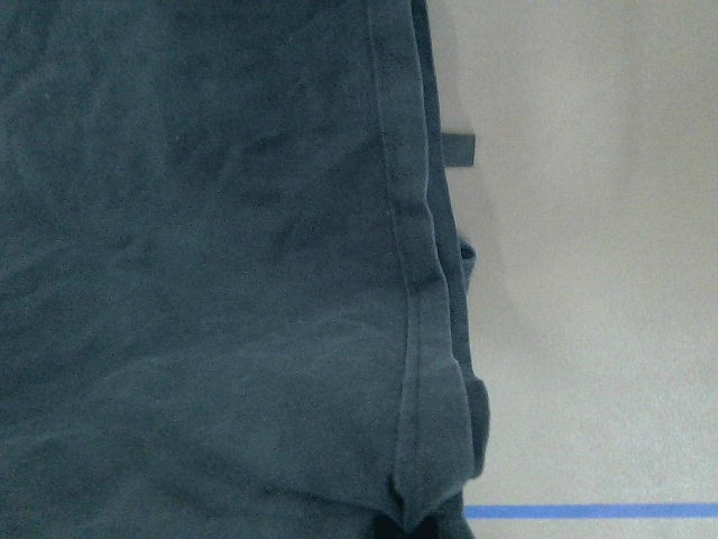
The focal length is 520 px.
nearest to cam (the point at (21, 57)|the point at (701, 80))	The point at (701, 80)
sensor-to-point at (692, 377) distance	10.8 inches
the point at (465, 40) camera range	9.6 inches
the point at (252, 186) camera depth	11.6 inches
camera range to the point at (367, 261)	11.3 inches
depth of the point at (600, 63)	9.3 inches
